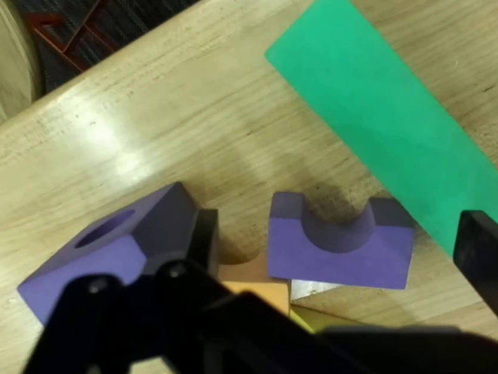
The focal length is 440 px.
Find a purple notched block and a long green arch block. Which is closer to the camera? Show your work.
Purple notched block: at (352, 260), depth ≈ 23.3 cm
Long green arch block: at (399, 118), depth ≈ 16.9 cm
Comparison: 16.9 < 23.3
Closer: long green arch block
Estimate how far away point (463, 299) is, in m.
0.276
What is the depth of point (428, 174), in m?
0.174
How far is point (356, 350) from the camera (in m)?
0.087
